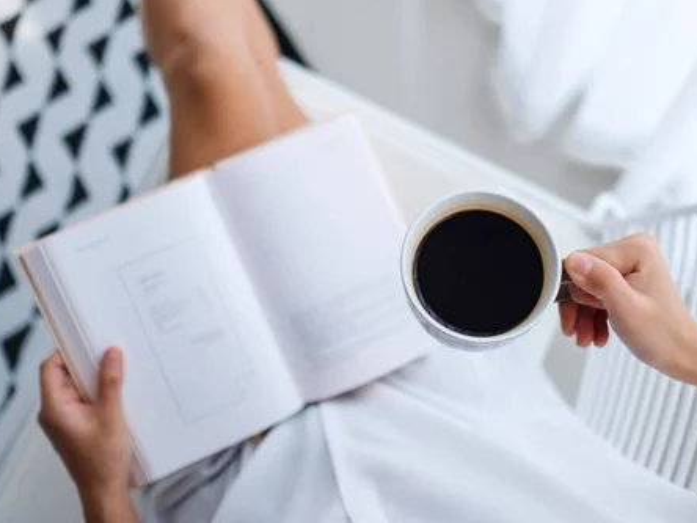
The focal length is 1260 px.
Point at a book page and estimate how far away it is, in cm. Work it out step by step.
Location: (175, 324)
Opposite edges: (121, 208), (231, 443)
Size in the image = √((231 − 121)² + (443 − 208)²) = 259 px
Real size ≈ 19.0 cm
Distance from the camera = focal length × real size ÷ size in the image = 1260 × 19.0 ÷ 259 = 92.4 cm
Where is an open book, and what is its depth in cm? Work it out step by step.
Location: (234, 292)
Opposite edges: (68, 365), (401, 223)
Size in the image = √((401 − 68)² + (365 − 223)²) = 362 px
Real size ≈ 26.6 cm
Distance from the camera = focal length × real size ÷ size in the image = 1260 × 26.6 ÷ 362 = 92.6 cm
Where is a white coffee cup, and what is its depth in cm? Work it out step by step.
Location: (520, 219)
Opposite edges: (402, 258), (567, 277)
Size in the image = √((567 − 402)² + (277 − 258)²) = 166 px
Real size ≈ 9.8 cm
Distance from the camera = focal length × real size ÷ size in the image = 1260 × 9.8 ÷ 166 = 74.4 cm
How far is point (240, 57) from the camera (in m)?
1.040
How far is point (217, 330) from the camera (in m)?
0.923
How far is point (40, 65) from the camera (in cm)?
133.0
